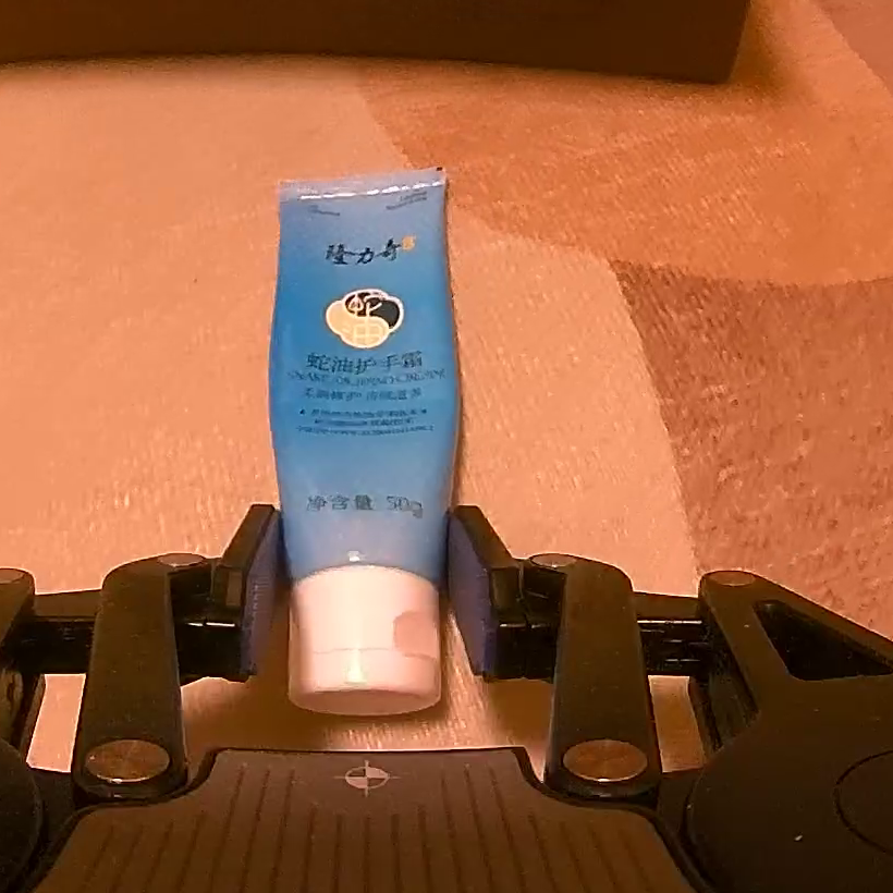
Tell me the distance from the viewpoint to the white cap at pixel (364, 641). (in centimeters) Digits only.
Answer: 12.5
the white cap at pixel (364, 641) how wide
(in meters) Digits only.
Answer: 0.025
